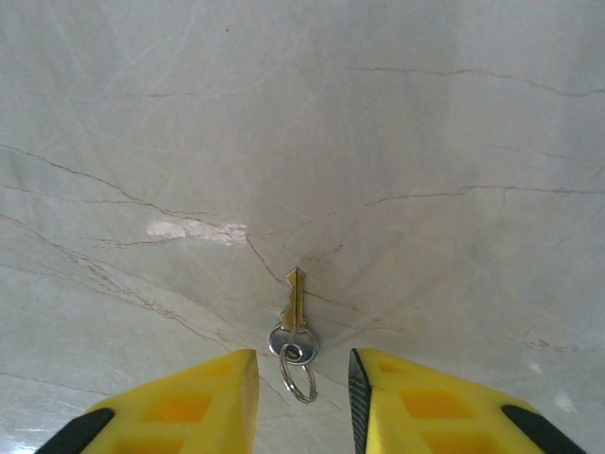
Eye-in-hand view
What's the as-the-crow-flies distance from the spot at (293, 342) to the key @ (296, 317), in centimetres?
Best guess: 0.8 cm.
Estimate the distance from the camera to the spot at (399, 392). (in centimetres)
Roughly 7.1 cm.
Depth to the key @ (296, 317), please. (in centimetres)
About 10.0 cm.
At what distance from the camera does the spot at (46, 129) appear, in centimetres?
It's 9.2 cm away.
